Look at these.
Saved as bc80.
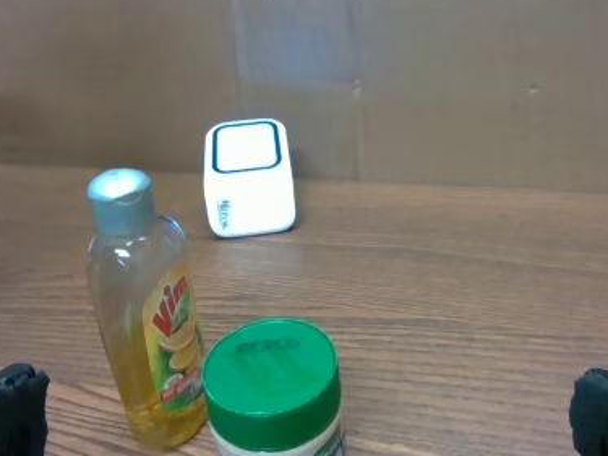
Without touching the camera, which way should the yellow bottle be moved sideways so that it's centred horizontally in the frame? right
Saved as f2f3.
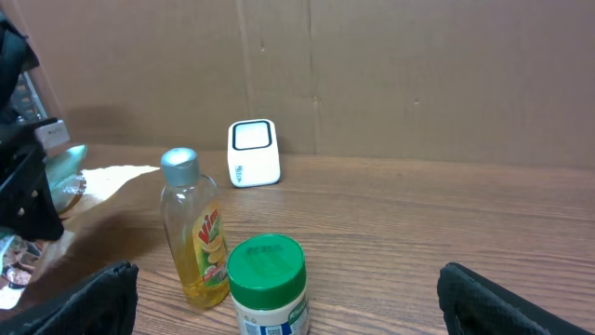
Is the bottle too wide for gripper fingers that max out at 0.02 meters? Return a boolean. True
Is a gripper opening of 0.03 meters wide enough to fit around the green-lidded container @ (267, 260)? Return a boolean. False
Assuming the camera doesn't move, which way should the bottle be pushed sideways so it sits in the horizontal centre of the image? right
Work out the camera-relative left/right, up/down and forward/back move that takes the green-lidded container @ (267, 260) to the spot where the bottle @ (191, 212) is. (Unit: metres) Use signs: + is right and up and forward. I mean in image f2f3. -0.071, 0.036, 0.020
